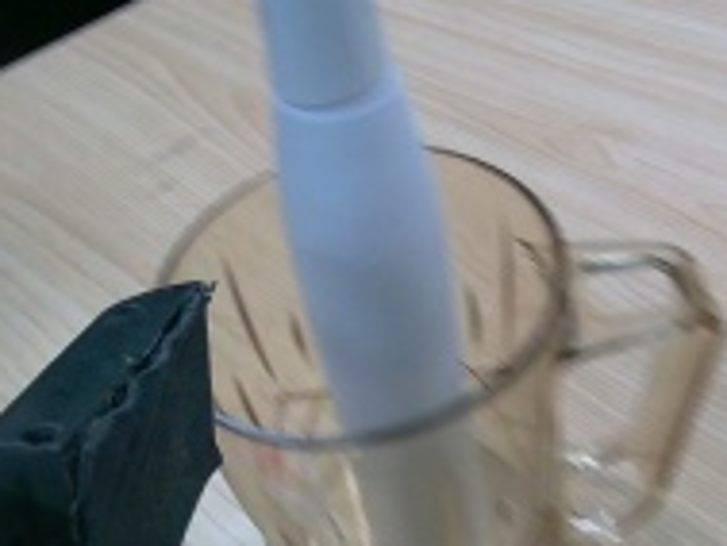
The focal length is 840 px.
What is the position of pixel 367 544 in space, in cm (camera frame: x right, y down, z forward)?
(0.1, 5.2, 16.1)

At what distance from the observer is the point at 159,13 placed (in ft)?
1.598

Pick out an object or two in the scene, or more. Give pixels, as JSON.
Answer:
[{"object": "white toothbrush", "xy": [355, 186]}, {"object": "clear amber glass mug", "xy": [525, 486]}]

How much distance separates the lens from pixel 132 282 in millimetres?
321

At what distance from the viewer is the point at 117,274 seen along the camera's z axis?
1.067 feet

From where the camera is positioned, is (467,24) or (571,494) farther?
(467,24)

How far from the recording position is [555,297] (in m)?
0.158

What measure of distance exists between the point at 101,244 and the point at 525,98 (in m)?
0.189

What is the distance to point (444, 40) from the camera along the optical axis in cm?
41.1

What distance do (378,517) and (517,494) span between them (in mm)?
31

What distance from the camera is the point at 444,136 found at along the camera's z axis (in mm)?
353

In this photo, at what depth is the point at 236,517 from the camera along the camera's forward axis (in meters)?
0.239

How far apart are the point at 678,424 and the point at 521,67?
0.673ft

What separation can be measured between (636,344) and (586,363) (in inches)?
0.65

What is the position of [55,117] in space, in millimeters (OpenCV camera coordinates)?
(-150, -76, 420)

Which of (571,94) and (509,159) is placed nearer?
(509,159)

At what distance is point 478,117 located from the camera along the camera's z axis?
1.182 feet

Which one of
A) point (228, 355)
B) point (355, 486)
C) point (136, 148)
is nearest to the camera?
point (355, 486)
